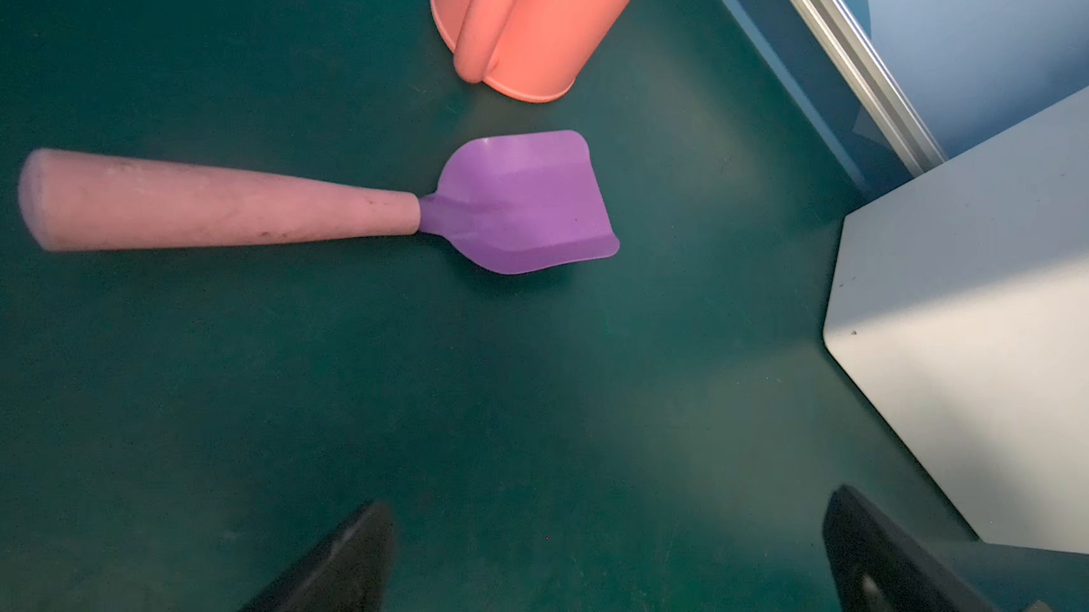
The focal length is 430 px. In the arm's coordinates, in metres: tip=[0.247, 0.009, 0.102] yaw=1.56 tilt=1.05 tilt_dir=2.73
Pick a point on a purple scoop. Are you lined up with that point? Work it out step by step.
Purple scoop: at (515, 205)
Where the gripper would land if lowered vertically: (454, 503)
Offset right in the picture ≈ 0.008 m
Offset up in the picture ≈ 0.122 m
Picture right, in the arm's axes = (cos(yaw), sin(yaw)) = (cos(1.56), sin(1.56)) = (0.011, 1.000)
Picture up, in the arm's axes = (-sin(yaw), cos(yaw)) = (-1.000, 0.011)
Move = offset right × picture right + offset up × picture up = 0.008 × (0.011, 1.000) + 0.122 × (-1.000, 0.011) = (-0.122, 0.009) m
Target = tip + move = (0.247, 0.009) + (-0.122, 0.009) = (0.125, 0.018) m
Length of the move = √((-0.122)² + 0.009²) = 0.122 m
Lined up (within 0.02 m)? 0.122 ≥ 0.02, so no
